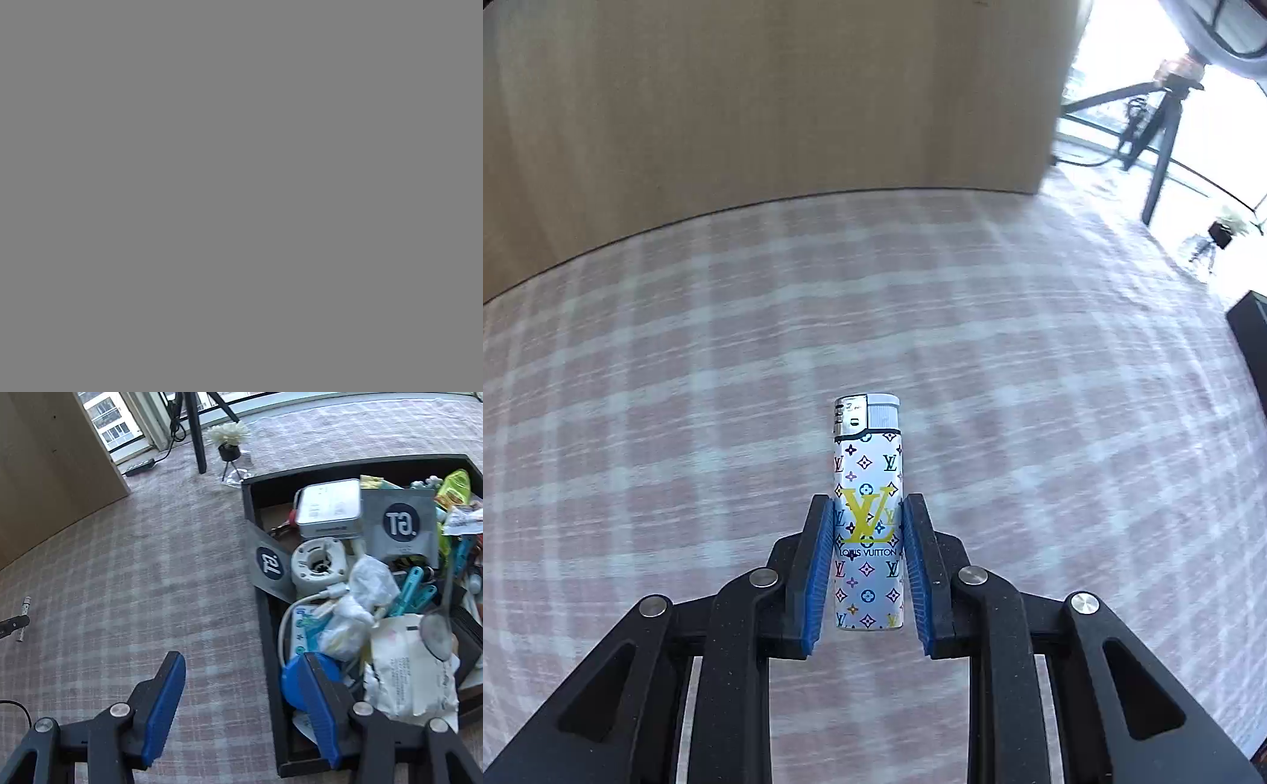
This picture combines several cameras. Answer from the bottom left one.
Which of these two is further from the camera: the point at <66, 515>, the tripod at <192, 408>?
the point at <66, 515>

Which of these two is further from the camera: the black tray at <267, 619>, the small flower pot at <229, 443>?
the small flower pot

Which of these two is further from the camera: the point at <310, 492>, the point at <85, 466>?
the point at <85, 466>

Which of these two is further from the camera: the point at <401, 662>, the point at <434, 531>?
the point at <434, 531>

what is distance between the point at <440, 517> and the tripod at <192, 408>
14.5 inches

Distance from the point at <434, 531> to the small flower pot at <229, 443>?
10.6 inches

How far is the point at <440, 517> from me, looking through this camera?
8.2 inches

Less than 4 inches between the lens and the point at <262, 608>? (yes/no)
no

